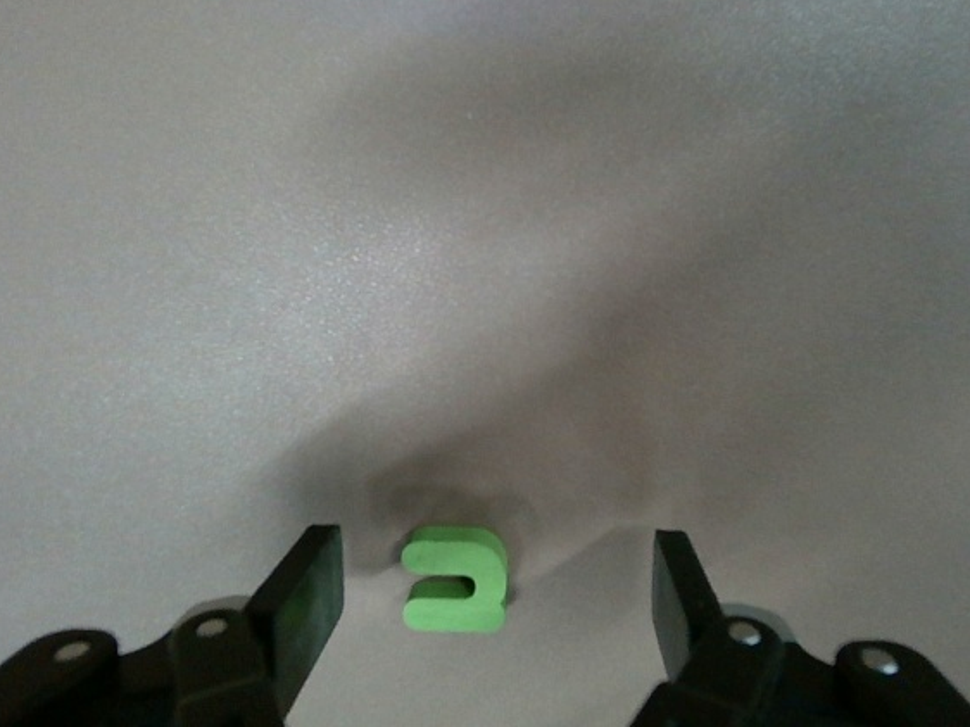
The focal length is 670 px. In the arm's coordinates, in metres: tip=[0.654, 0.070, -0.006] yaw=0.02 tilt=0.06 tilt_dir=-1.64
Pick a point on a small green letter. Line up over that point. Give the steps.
Small green letter: at (453, 575)
Where the gripper would land: (496, 573)
Gap right in the image ≈ -0.010 m
Gap up in the image ≈ 0.001 m
Image right, in the arm's axes = (cos(yaw), sin(yaw)) = (cos(0.02), sin(0.02)) = (1.000, 0.020)
Image up, in the arm's axes = (-sin(yaw), cos(yaw)) = (-0.020, 1.000)
Move = gap right · image right + gap up · image up = -0.010 · (1.000, 0.020) + 0.001 · (-0.020, 1.000) = (-0.010, 0.001) m
Goal = tip + move = (0.654, 0.070) + (-0.010, 0.001) = (0.644, 0.071) m
Length of the move = √((-0.010)² + 0.001²) = 0.010 m
Lined up before the move (within 0.02 m)? 0.010 < 0.02, so yes
